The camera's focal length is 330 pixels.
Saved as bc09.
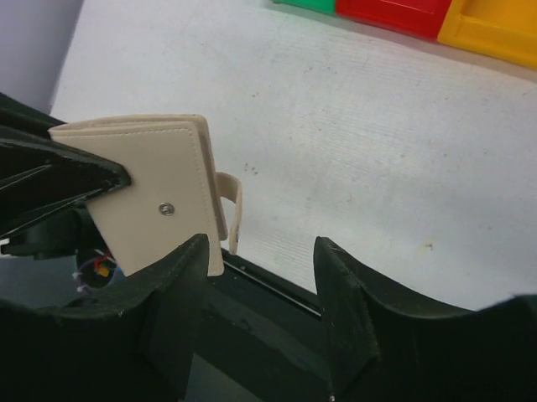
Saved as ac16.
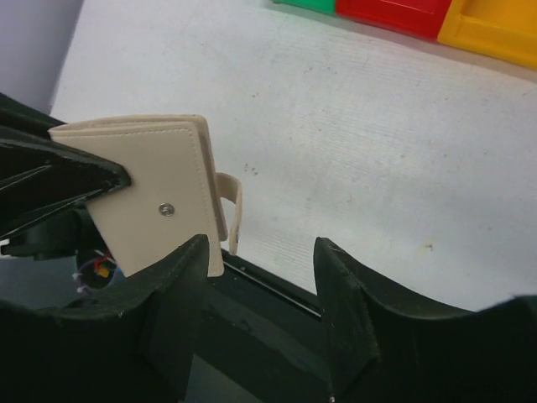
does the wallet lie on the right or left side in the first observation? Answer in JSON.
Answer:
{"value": "left"}
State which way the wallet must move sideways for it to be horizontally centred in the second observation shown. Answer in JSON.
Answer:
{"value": "right"}
